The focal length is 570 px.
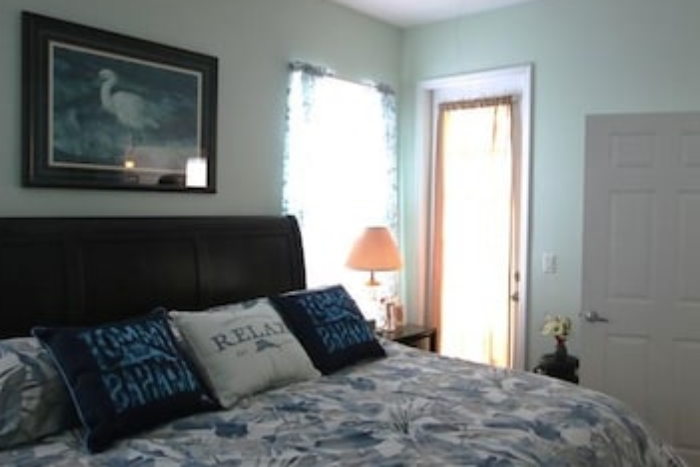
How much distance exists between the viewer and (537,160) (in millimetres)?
3654

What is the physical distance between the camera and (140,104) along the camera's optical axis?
9.57 ft

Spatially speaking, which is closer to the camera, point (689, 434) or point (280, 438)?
point (280, 438)

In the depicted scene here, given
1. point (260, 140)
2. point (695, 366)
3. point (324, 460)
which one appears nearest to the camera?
point (324, 460)

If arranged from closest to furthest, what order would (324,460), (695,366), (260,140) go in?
(324,460) → (695,366) → (260,140)

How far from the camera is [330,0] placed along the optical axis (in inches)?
149

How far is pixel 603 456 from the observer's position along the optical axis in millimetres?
1751

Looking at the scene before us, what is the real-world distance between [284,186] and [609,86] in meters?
2.09

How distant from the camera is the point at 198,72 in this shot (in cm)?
311

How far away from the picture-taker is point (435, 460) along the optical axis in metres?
1.63

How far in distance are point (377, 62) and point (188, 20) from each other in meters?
1.51

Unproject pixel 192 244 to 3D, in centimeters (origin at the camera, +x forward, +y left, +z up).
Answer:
(303, 78, -5)

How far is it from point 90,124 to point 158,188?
425 mm

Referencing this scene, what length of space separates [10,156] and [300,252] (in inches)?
59.0

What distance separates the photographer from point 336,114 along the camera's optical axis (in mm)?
3871

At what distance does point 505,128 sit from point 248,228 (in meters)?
1.86

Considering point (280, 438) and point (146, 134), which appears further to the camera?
point (146, 134)

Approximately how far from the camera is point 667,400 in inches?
117

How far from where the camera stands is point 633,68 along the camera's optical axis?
323 centimetres

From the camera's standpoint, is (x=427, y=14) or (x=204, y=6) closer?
(x=204, y=6)

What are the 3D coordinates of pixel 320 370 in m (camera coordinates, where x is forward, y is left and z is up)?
(2.59, 0.12, -0.60)

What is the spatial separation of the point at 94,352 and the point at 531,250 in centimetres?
265

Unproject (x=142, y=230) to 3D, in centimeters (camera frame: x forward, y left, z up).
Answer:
(285, 96, 2)
